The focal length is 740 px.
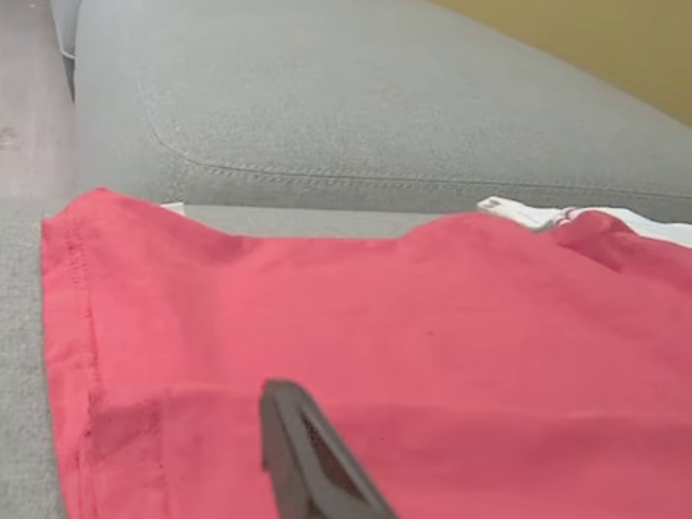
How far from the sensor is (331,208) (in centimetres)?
57.5

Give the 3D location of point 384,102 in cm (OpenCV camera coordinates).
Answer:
(2.8, -12.7, 66.7)

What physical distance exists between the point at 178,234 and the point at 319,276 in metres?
0.057

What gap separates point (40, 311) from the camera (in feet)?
0.785

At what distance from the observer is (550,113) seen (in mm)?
720

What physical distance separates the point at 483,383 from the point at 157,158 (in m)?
0.384

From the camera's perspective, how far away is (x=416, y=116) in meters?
0.653

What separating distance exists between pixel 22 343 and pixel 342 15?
0.766 meters

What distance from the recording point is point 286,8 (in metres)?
0.927

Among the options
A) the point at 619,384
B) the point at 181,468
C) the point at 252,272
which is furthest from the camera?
the point at 252,272

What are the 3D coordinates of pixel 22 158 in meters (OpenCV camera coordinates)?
(-0.595, -0.200, 1.333)

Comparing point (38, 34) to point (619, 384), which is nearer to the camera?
point (619, 384)

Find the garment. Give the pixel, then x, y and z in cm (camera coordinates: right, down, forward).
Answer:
(506,434), at (4.2, 4.8, 21.9)

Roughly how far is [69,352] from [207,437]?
0.056 metres

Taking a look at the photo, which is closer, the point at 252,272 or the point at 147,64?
the point at 252,272

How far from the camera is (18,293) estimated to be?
0.247 metres

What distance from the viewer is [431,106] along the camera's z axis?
67.4 cm

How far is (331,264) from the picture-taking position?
312 mm
